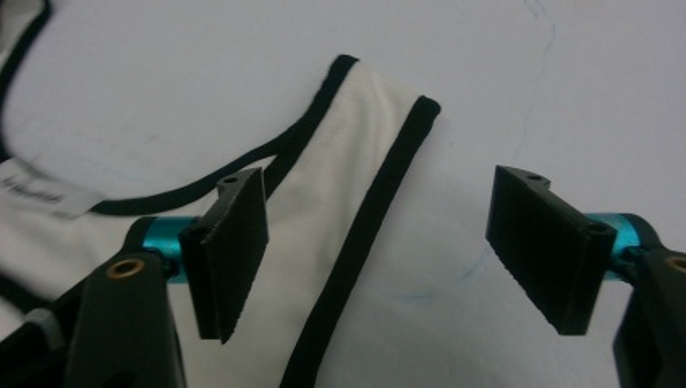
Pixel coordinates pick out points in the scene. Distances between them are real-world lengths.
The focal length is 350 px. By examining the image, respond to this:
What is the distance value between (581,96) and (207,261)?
0.154m

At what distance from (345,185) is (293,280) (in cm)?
4.0

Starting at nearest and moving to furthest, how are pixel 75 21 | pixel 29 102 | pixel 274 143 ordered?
pixel 274 143, pixel 29 102, pixel 75 21

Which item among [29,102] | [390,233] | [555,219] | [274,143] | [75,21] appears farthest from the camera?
[75,21]

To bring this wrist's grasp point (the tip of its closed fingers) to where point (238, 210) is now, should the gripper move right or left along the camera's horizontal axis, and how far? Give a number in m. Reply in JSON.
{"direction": "left", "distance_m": 0.033}

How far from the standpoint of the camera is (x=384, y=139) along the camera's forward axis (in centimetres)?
14.3

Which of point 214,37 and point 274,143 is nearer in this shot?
point 274,143

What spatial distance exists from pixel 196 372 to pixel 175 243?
6.1 centimetres

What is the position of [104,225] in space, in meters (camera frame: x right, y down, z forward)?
(-0.093, 0.013, 0.137)

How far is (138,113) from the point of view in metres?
0.163

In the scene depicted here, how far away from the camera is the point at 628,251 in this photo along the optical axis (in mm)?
68

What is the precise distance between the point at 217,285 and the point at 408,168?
0.286 ft

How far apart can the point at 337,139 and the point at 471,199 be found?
0.057 meters

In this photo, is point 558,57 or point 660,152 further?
point 558,57

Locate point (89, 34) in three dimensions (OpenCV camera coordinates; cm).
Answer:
(-14.2, -8.9, 19.5)

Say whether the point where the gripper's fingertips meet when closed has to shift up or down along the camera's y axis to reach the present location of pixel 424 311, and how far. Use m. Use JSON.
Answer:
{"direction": "down", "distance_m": 0.031}

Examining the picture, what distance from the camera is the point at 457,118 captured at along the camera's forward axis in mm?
144

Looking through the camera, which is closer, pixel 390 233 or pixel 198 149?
pixel 390 233

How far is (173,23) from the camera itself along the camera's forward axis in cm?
19.2

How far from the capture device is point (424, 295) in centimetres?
11.3

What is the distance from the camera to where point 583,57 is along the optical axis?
5.99 inches

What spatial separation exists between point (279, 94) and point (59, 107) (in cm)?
11.0

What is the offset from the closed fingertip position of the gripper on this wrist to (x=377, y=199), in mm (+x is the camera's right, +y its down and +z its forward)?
(4, -4, 18)

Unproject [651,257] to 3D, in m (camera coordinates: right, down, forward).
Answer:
(0.055, 0.011, 0.062)

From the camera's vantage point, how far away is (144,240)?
0.072 metres

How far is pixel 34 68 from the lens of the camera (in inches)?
7.34

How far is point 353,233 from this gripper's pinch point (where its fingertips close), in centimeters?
1.6
